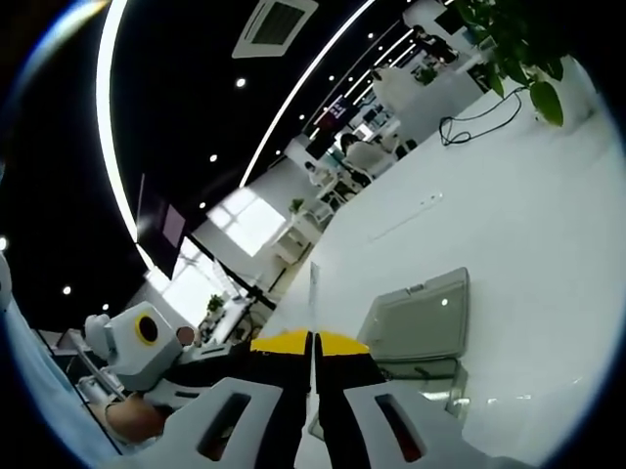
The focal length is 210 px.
### Tell me the distance from the camera to the surface at (364, 146).
179.8 cm

### Would the surface at (415, 301) be more than 35 cm from the camera in this shot?
no

### Camera-to-surface at (165, 229) range?
79.7 cm

### Which of these is closer to the viewer: the surface at (168, 206) or the surface at (187, 396)?
the surface at (187, 396)

### Could you estimate how far the surface at (378, 209) is from the camera?
72.1 cm

### How far into the scene is the surface at (190, 394), counting from the camera?
9.6 cm

